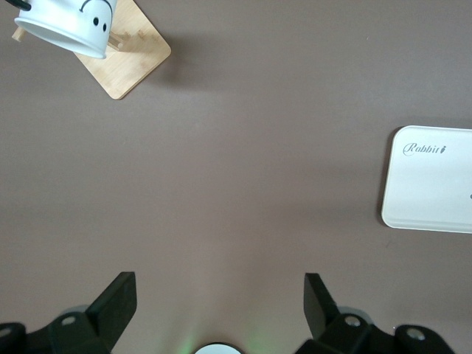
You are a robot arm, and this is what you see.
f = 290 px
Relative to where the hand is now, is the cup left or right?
left

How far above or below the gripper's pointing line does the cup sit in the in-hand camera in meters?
up: 0.219

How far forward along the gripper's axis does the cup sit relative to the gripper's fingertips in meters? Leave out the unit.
0.167

